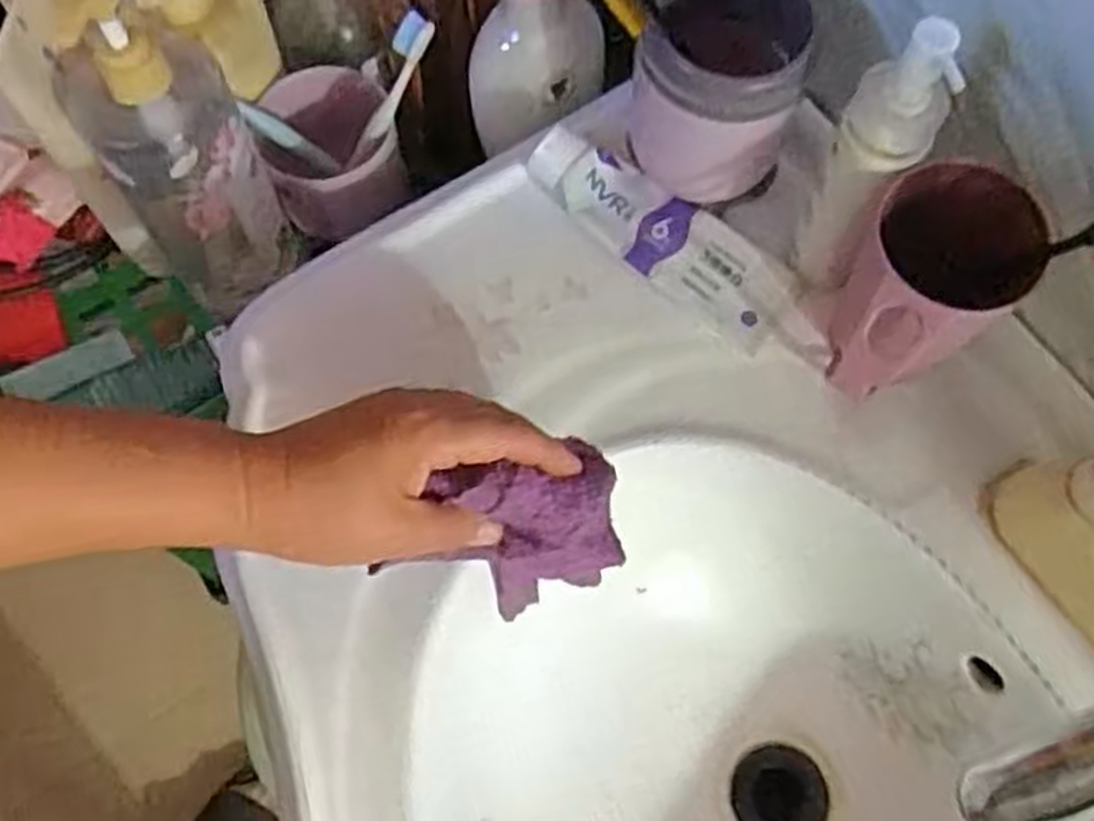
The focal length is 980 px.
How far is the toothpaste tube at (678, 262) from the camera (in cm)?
54.5
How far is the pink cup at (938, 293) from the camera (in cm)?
48.0
